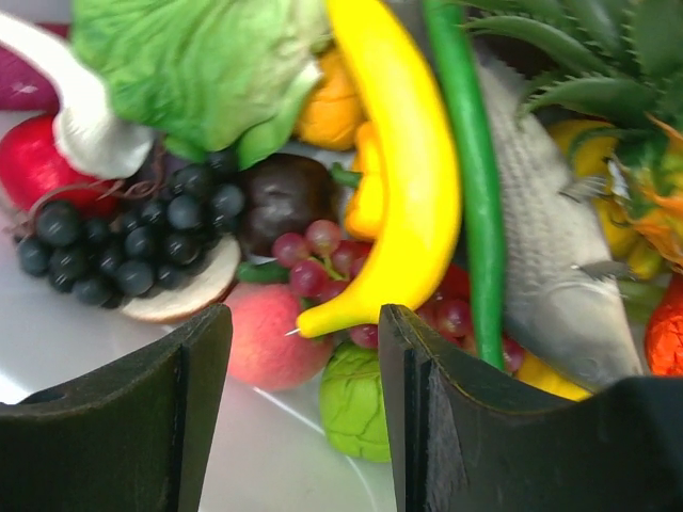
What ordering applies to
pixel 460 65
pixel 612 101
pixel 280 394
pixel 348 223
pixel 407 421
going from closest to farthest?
pixel 407 421, pixel 612 101, pixel 460 65, pixel 348 223, pixel 280 394

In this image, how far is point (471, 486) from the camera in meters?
0.063

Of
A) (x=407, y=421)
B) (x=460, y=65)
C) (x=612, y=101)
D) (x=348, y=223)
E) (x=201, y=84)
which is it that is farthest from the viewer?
(x=348, y=223)

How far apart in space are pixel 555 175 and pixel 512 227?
0.029m

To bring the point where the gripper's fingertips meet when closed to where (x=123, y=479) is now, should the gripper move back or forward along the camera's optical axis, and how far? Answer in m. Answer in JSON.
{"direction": "back", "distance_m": 0.083}

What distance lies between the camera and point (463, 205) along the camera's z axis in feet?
0.648

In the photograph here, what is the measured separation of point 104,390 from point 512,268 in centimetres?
17.0

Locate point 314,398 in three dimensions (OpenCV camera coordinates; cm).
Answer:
(-1.8, 9.1, 29.4)

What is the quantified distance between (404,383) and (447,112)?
0.430 feet

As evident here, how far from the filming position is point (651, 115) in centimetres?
15.7

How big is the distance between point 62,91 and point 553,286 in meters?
0.248

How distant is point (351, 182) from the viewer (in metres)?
0.256

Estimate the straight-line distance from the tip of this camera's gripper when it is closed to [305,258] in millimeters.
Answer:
92

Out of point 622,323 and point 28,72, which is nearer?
point 622,323

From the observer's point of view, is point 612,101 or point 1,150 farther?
point 1,150

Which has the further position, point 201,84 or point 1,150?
point 1,150

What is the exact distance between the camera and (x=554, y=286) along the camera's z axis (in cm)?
19.6

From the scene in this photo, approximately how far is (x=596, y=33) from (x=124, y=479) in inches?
7.11

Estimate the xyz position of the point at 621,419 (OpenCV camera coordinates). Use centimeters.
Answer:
(2.2, 1.3, 3.7)

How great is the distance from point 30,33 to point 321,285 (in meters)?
0.185

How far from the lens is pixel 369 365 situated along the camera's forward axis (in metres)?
0.246

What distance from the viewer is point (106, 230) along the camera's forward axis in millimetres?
241

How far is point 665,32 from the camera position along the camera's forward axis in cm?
14.6

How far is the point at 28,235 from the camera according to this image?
231 mm

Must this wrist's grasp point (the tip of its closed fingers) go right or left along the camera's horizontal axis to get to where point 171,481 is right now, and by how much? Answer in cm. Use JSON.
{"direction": "left", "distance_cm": 2.0}

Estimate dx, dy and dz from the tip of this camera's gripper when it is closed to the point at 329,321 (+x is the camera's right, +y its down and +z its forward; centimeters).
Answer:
(0.6, 1.2, 6.8)

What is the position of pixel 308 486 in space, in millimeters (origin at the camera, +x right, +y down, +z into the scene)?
(-17, 117, 232)
